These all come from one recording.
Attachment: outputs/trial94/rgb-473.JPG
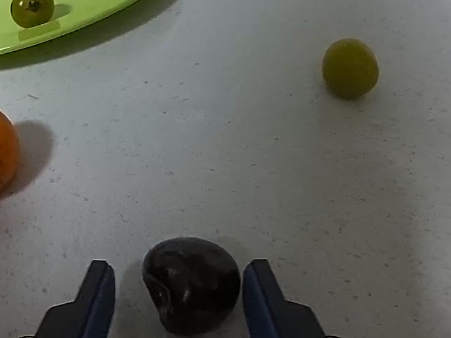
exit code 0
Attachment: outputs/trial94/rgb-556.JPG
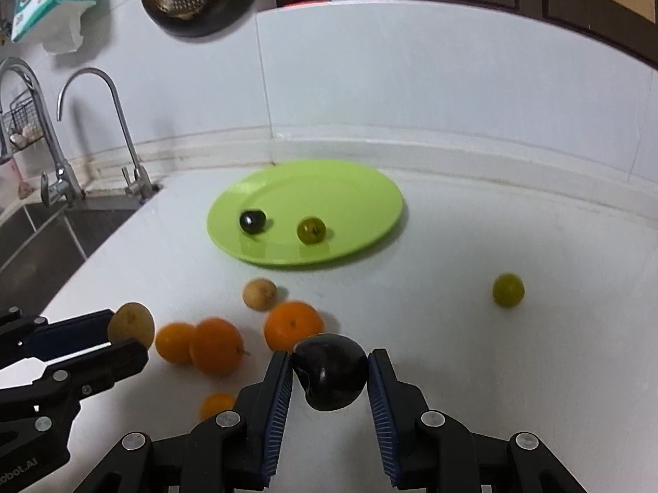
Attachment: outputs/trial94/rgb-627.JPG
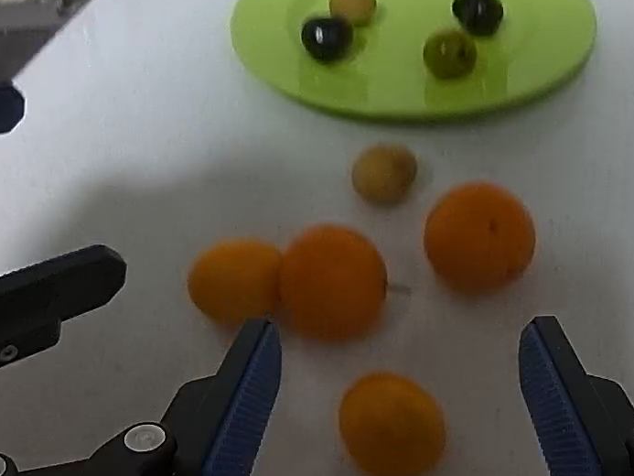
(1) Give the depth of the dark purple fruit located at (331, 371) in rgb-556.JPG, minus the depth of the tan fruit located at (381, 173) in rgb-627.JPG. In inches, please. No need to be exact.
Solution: -5 inches
